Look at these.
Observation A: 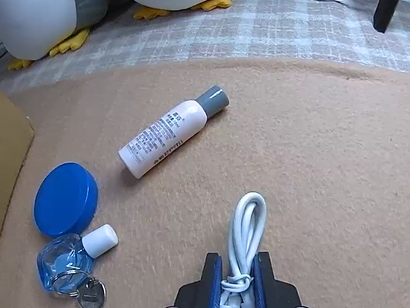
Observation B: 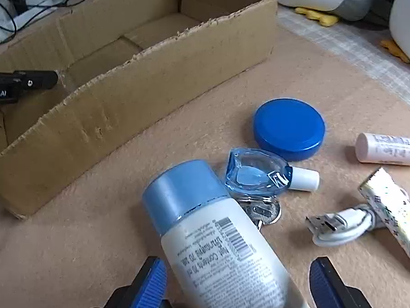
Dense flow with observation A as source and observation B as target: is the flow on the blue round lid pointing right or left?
right

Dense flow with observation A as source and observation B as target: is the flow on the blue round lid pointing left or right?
right

